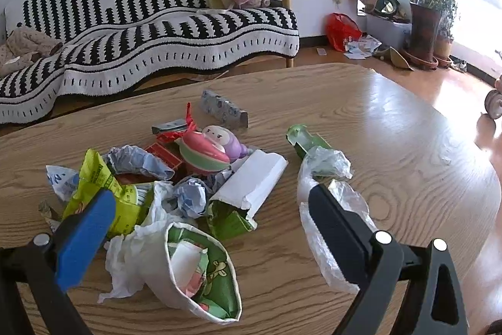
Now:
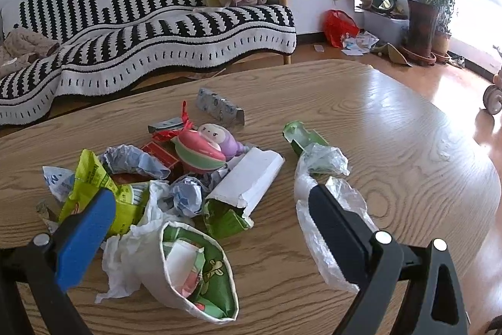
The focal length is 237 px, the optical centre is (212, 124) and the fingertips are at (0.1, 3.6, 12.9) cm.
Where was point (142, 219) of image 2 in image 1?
[146, 219]
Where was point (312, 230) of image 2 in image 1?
[314, 231]
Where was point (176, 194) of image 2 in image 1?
[181, 195]
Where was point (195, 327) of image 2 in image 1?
[196, 327]
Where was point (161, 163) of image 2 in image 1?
[165, 164]
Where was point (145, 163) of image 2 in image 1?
[149, 164]
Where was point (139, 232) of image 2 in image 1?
[143, 233]
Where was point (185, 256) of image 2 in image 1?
[188, 257]
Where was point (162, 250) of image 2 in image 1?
[167, 250]
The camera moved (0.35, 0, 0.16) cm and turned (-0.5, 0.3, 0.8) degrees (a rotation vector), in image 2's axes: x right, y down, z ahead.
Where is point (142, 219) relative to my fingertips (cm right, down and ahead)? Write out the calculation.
Same point in image 1: (146, 219)
Lens distortion: too large to triangulate
Depth ≈ 19.0 cm
Right of the camera ≈ -6.2 cm
Down from the camera ≈ 8.3 cm
Offset = (right, down, depth) - fingertips = (-6.2, 8.3, 19.0) - (0.1, 3.6, 12.9) = (-6.3, 4.7, 6.1) cm
Is that point where the fingertips would close? no
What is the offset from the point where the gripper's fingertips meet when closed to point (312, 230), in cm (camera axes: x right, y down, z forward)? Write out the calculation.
Same point in image 1: (314, 231)
Lens distortion: too large to triangulate
Depth ≈ 17.7 cm
Right of the camera ≈ 8.6 cm
Down from the camera ≈ 9.1 cm
Offset = (right, down, depth) - fingertips = (8.6, 9.1, 17.7) - (0.1, 3.6, 12.9) = (8.5, 5.5, 4.8) cm
Is that point where the fingertips would close? no
